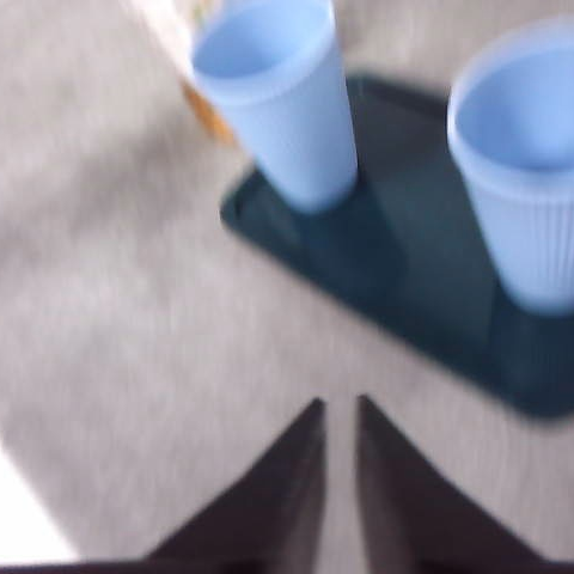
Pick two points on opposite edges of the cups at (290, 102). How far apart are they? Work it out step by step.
Physical size ≈ 7.2 cm
Opposite edges: (220, 114), (347, 93)
Size in pixels = √((347 - 220)² + (114 - 93)²) = 129 px
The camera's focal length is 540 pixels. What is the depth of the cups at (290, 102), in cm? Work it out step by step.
Distance from the camera = focal length · physical size / size in pixels = 540 · 7.2 / 129 = 30.1 cm
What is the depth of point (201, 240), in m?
0.382
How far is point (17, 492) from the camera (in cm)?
32.2
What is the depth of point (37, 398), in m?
0.353
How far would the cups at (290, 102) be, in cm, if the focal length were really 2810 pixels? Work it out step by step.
Distance from the camera = focal length · physical size / size in pixels = 2810 · 7.2 / 129 = 156.8 cm
